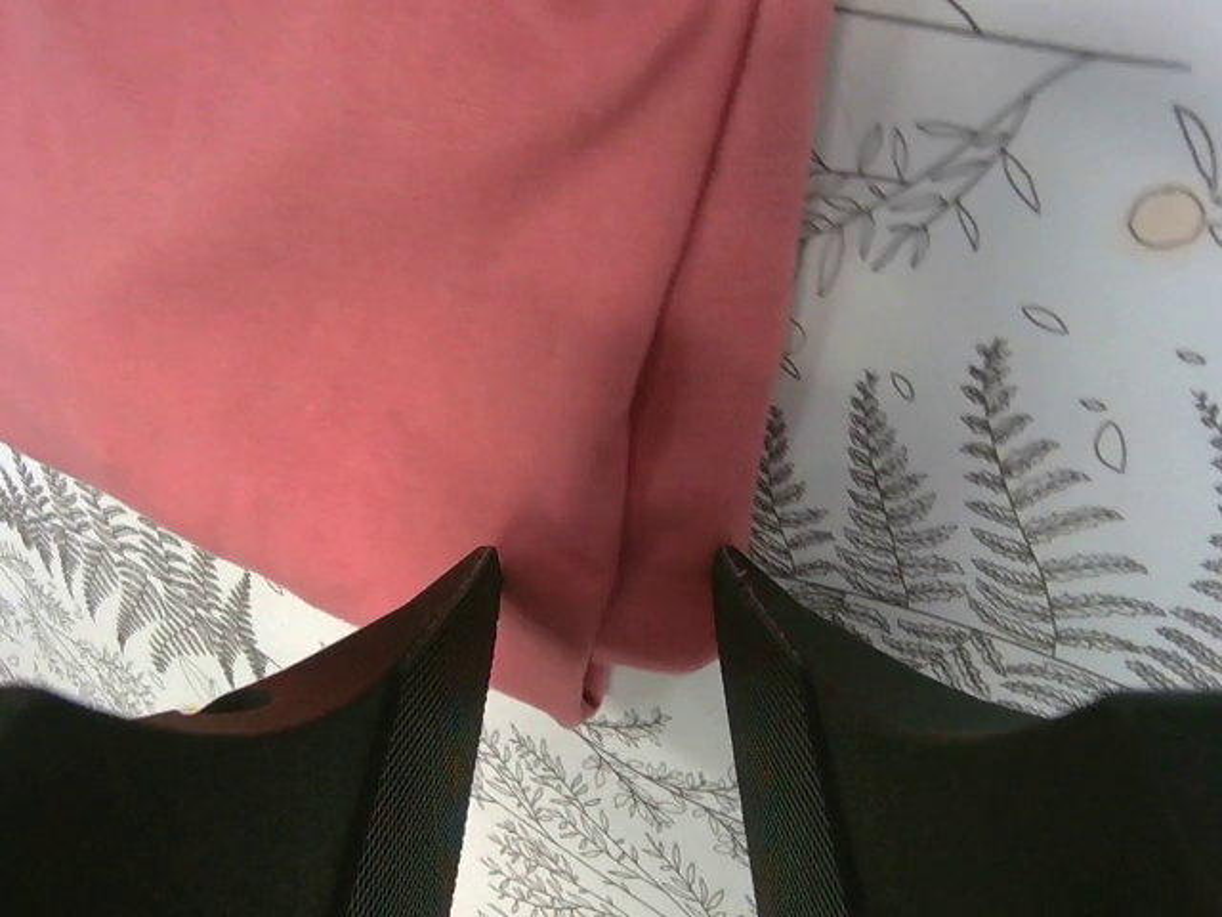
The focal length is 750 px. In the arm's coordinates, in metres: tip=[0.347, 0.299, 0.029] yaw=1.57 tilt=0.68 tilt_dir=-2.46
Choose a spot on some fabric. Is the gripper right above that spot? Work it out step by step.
Fabric: at (384, 287)
Going straight down, the gripper lands at: (604, 563)
Gap right in the picture ≈ -0.043 m
Gap up in the picture ≈ 0.052 m
Picture right, in the arm's axes = (cos(yaw), sin(yaw)) = (cos(1.57), sin(1.57)) = (0.001, 1.000)
Picture up, in the arm's axes = (-sin(yaw), cos(yaw)) = (-1.000, 0.001)
Move = gap right × picture right + gap up × picture up = -0.043 × (0.001, 1.000) + 0.052 × (-1.000, 0.001) = (-0.052, -0.043) m
Goal = tip + move = (0.347, 0.299) + (-0.052, -0.043) = (0.295, 0.256) m
Distance to move = √((-0.052)² + (-0.043)²) = 0.067 m
Lined up (within 0.02 m)? 0.067 ≥ 0.02, so no
